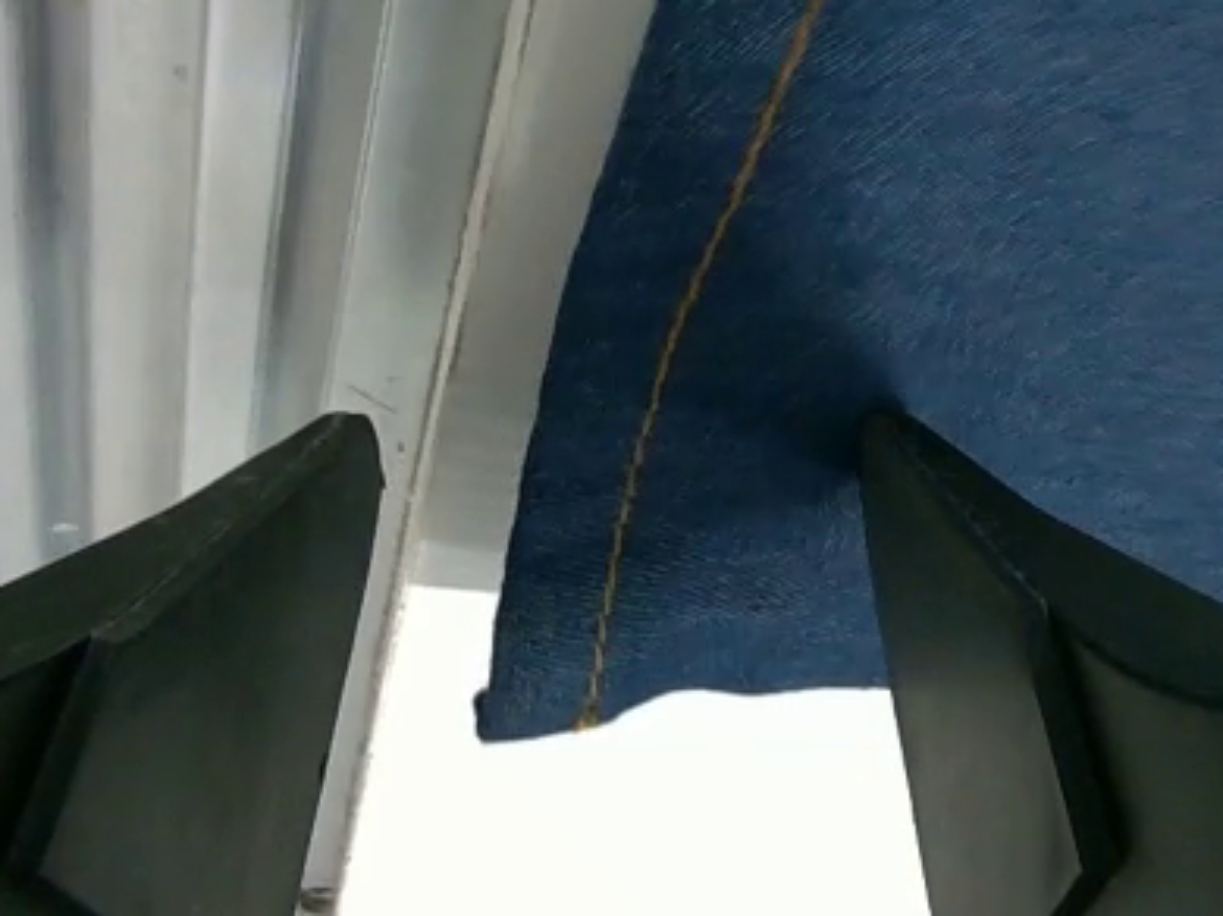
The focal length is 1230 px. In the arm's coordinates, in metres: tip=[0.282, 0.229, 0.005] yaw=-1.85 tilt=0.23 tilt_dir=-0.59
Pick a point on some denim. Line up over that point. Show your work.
Denim: at (1208, 170)
Spot straight below the gripper: (615, 429)
Gap right in the image ≈ 0.066 m
Gap up in the image ≈ 0.032 m
Image right, in the arm's axes = (cos(yaw), sin(yaw)) = (cos(-1.85), sin(-1.85)) = (-0.276, -0.961)
Image up, in the arm's axes = (-sin(yaw), cos(yaw)) = (0.961, -0.276)
Move = gap right · image right + gap up · image up = 0.066 · (-0.276, -0.961) + 0.032 · (0.961, -0.276) = (0.013, -0.072) m
New position = tip + move = (0.282, 0.229) + (0.013, -0.072) = (0.295, 0.157) m
Distance to move = √(0.013² + (-0.072)²) = 0.073 m
Already lined up (within 0.02 m)? 0.073 ≥ 0.02, so no
